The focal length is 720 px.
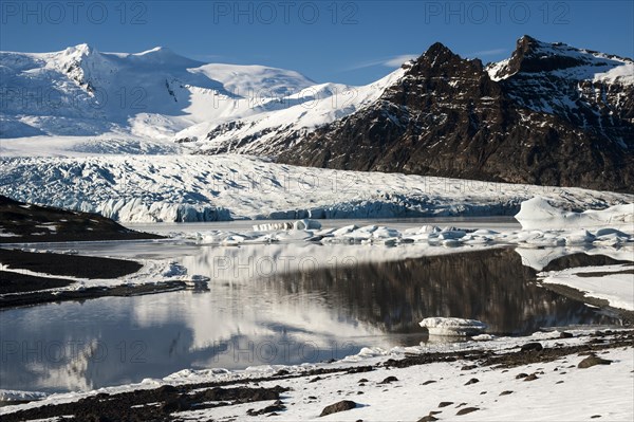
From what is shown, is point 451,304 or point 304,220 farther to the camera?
point 304,220

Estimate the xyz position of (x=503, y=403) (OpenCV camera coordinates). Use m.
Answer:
(2.44, 2.52, 9.41)

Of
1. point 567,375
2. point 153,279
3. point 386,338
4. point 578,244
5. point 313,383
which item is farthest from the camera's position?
point 578,244

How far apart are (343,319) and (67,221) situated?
149 feet

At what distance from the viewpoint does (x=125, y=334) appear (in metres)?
19.3

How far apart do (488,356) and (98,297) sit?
52.6 ft

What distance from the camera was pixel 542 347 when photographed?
49.4 feet

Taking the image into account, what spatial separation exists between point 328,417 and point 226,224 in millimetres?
68228

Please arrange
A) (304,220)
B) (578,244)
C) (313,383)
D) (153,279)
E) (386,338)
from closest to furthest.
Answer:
(313,383) → (386,338) → (153,279) → (578,244) → (304,220)

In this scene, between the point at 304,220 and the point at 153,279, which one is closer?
the point at 153,279

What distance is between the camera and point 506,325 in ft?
66.2

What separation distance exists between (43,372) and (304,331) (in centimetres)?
716

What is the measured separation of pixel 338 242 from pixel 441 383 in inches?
1715

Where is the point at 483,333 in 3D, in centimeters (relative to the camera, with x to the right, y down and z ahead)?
(438, 323, 1891)

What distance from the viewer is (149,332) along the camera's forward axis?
1962 centimetres

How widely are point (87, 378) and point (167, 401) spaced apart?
13.1 feet

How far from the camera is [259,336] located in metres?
19.2

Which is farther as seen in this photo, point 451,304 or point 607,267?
point 607,267

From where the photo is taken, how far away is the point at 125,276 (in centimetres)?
3058

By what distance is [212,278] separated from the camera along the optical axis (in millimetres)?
32281

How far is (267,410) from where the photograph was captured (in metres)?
11.0

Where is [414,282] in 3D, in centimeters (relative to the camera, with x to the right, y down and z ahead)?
(411, 302, 3019)

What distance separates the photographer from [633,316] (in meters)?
19.9
